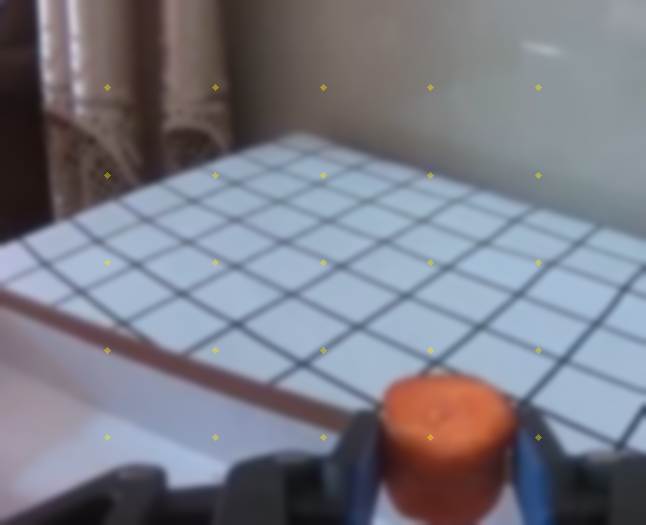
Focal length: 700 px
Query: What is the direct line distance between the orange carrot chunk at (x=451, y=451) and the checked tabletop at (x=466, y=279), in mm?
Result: Estimated: 277 millimeters.
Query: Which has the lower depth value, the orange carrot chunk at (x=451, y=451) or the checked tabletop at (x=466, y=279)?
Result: The orange carrot chunk is in front.
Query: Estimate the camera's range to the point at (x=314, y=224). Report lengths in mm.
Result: That's 464 millimeters.
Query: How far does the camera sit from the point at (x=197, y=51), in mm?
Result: Looks like 622 millimeters.
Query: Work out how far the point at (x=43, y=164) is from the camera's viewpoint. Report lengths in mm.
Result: That's 760 millimeters.
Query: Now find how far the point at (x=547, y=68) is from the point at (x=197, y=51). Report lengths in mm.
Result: Approximately 316 millimeters.
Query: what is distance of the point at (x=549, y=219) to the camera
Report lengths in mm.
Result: The depth is 464 millimeters.
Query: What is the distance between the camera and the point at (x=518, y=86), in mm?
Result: 490 millimeters or so.
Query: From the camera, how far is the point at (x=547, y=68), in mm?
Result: The camera is 470 millimeters from the point at (x=547, y=68).
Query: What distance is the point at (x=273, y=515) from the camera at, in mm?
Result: Its depth is about 82 millimeters.
